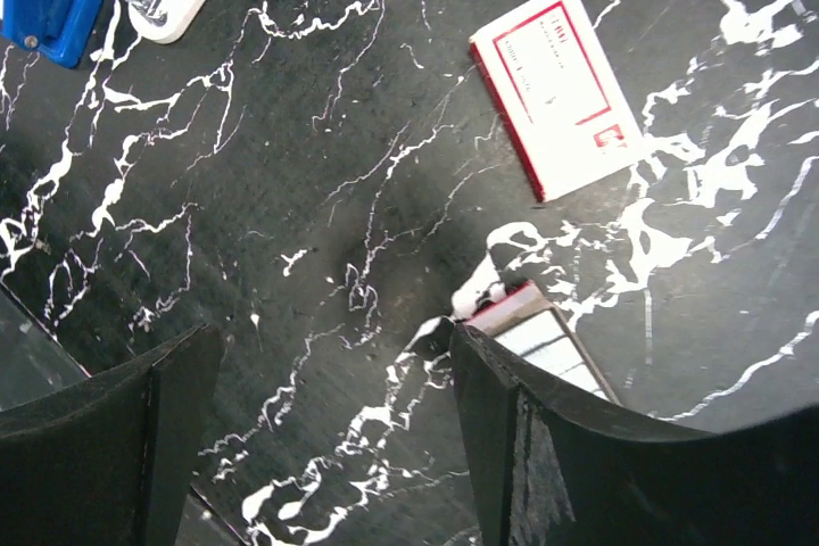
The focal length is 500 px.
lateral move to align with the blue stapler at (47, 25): left 13.2 cm
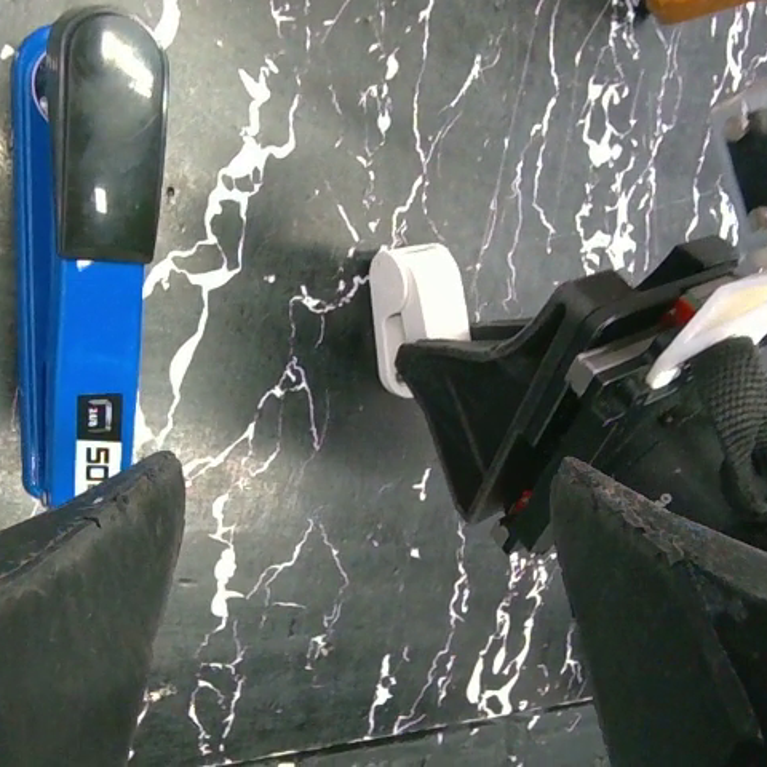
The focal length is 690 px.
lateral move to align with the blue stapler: left 6.9 cm
